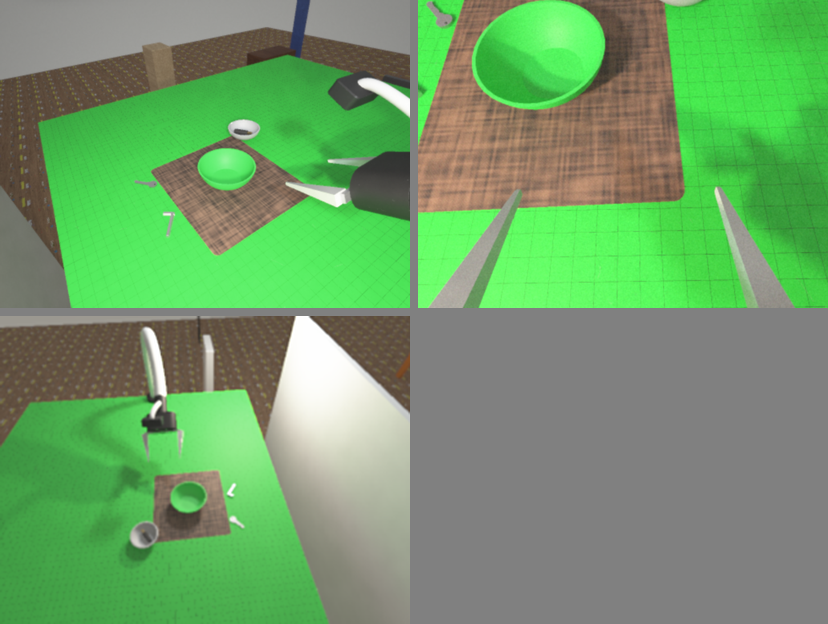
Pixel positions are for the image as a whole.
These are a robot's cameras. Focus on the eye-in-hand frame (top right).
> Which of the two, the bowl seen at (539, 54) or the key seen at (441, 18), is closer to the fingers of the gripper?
the bowl
